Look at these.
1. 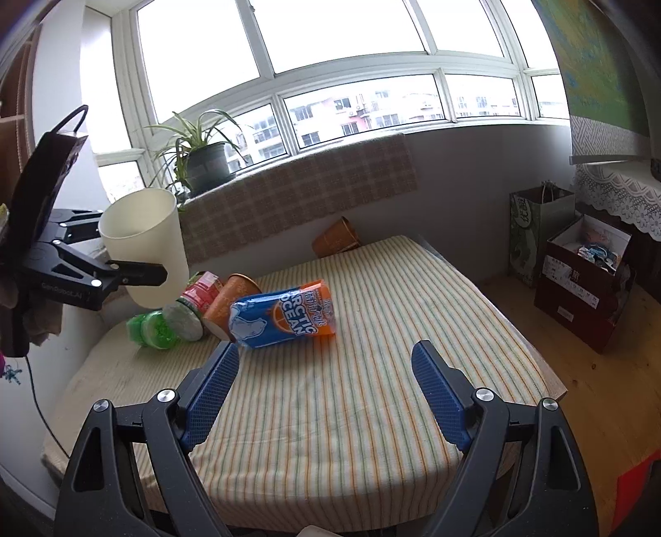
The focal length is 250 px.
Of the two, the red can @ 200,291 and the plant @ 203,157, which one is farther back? The plant.
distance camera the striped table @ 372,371 Approximately 9.2 in.
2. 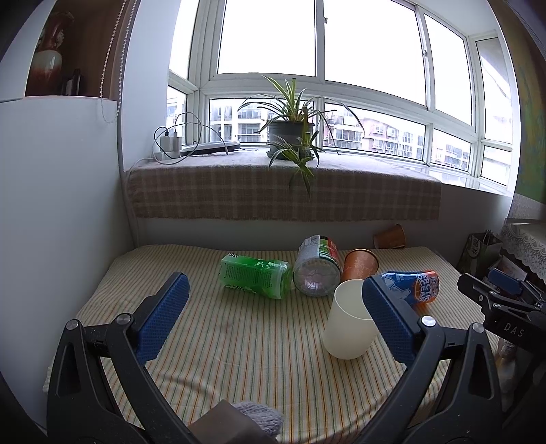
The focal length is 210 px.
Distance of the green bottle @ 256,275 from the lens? Approximately 12.8 in.
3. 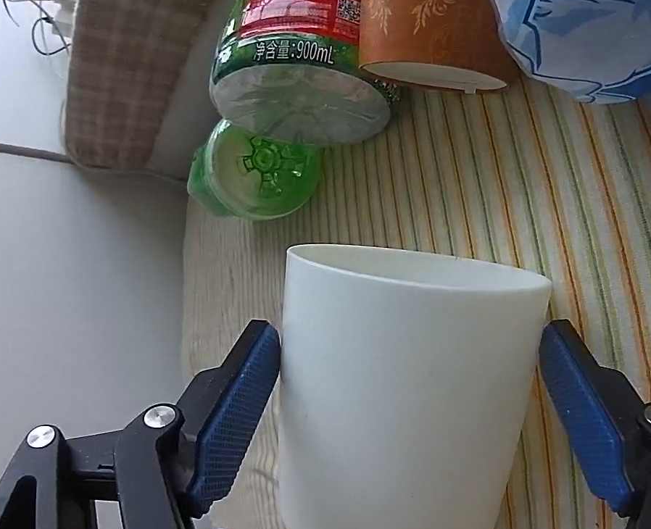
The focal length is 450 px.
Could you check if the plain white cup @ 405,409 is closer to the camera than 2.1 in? No.
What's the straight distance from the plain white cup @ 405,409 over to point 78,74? Approximately 19.1 in.
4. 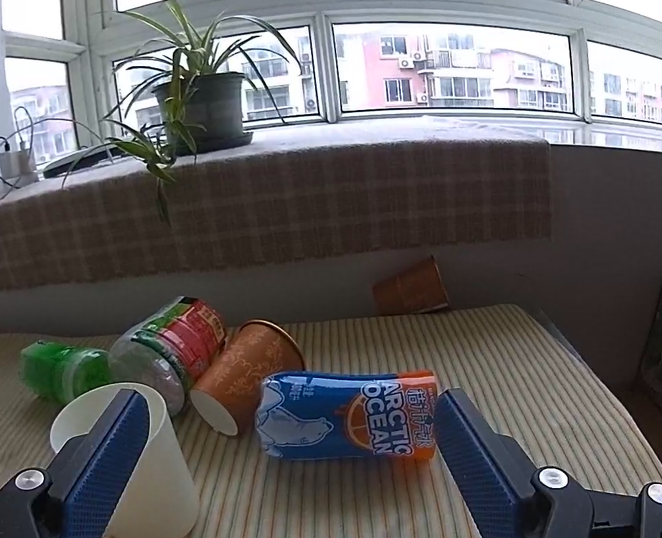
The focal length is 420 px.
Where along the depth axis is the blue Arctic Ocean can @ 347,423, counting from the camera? Approximately 10.2 in.
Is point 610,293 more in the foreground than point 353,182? No.
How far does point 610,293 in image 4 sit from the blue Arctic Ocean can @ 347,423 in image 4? Approximately 20.8 in.
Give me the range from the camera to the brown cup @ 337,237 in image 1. Approximately 18.9 in.
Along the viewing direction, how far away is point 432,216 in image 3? Approximately 6.7 in.
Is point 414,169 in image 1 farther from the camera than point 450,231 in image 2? No.
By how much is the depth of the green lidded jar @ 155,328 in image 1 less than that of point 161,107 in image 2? 10.2 in.
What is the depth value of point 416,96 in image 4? Approximately 46.3 in.
